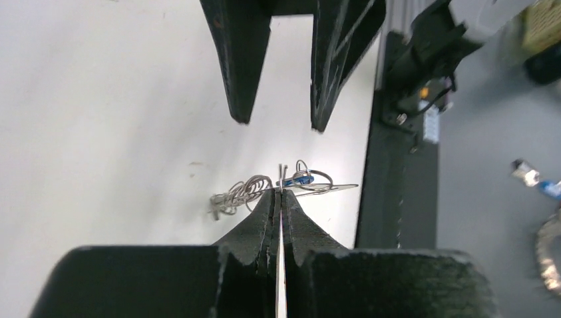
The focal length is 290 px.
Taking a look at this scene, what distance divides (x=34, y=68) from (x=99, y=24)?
0.322 ft

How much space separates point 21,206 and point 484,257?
62.3cm

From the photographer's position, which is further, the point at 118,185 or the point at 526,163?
the point at 526,163

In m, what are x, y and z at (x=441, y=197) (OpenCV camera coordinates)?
(0.258, 0.062, 0.456)

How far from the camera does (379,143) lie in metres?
0.45

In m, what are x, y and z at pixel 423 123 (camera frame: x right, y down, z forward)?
(0.244, -0.061, 0.488)

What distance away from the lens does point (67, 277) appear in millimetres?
32

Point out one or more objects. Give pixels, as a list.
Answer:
- blue key [301, 179]

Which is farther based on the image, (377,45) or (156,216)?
(377,45)

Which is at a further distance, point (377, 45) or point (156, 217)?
point (377, 45)

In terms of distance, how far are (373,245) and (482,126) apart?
0.33 metres

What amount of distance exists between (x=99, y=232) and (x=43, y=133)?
13.4 cm

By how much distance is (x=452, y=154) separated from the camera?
488 millimetres

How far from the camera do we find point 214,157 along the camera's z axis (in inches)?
14.98

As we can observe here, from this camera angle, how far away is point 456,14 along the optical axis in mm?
364

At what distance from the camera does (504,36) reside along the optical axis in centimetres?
62.8

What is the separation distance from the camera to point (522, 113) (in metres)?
0.57

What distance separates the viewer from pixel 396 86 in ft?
1.60
